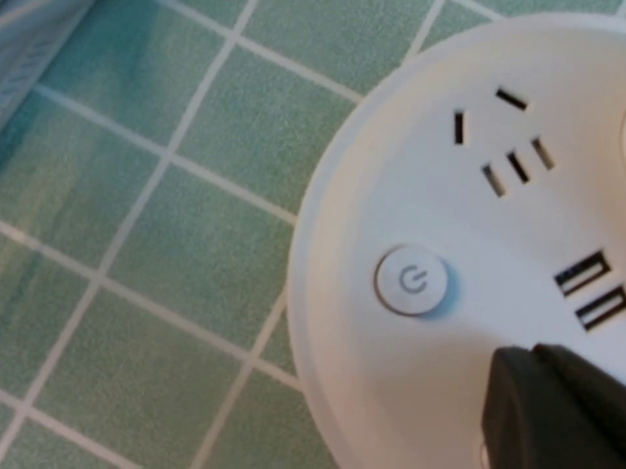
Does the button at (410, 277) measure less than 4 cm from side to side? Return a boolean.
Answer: true
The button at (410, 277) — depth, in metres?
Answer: Looks like 0.131 m.
